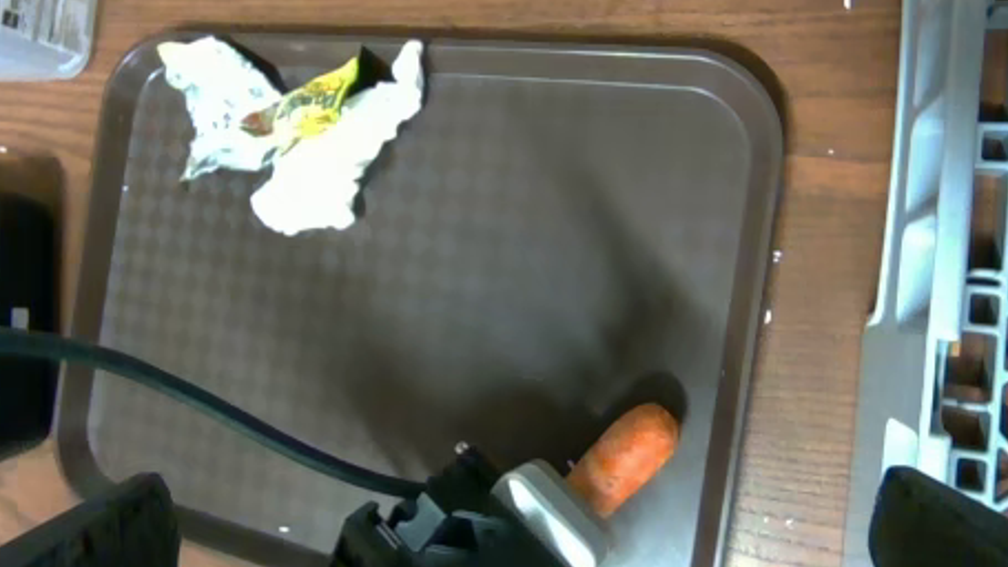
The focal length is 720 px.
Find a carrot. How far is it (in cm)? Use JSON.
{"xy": [634, 448], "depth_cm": 31.7}
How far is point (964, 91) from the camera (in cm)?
22.5
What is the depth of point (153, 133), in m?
0.460
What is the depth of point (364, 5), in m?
0.413
